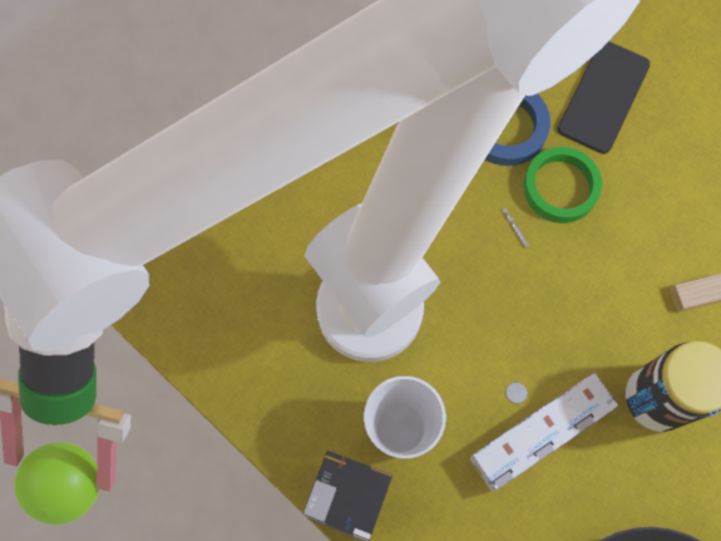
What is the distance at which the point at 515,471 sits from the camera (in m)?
1.07

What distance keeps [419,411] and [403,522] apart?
0.13 meters

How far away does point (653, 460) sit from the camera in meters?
1.12

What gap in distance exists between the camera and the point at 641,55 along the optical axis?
1265 mm

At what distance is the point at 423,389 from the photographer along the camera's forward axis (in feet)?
3.44

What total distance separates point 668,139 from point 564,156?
0.498ft

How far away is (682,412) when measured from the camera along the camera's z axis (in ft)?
3.28

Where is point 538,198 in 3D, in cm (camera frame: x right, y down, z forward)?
(22.9, -9.2, 118.7)

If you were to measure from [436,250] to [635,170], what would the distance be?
0.29 metres

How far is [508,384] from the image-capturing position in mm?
1141

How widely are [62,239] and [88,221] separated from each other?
0.083 feet

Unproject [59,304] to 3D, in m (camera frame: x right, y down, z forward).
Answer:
(-0.213, 0.024, 0.659)

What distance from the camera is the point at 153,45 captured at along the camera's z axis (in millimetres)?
2280

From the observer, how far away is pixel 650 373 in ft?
3.42

